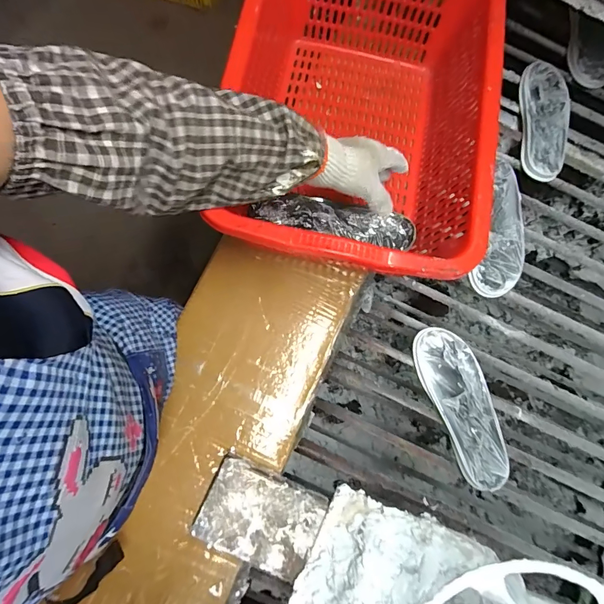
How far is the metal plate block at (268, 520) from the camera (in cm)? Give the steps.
Endpoints: (206, 495), (313, 543)
Real size ≈ 16.1 cm
Size in pixels = √((313 - 206)² + (543 - 495)²) = 117 px
Focal length ≈ 380 px
Distance from the camera = focal length × real size / size in pixels = 380 × 16.1 / 117 = 52.3 cm
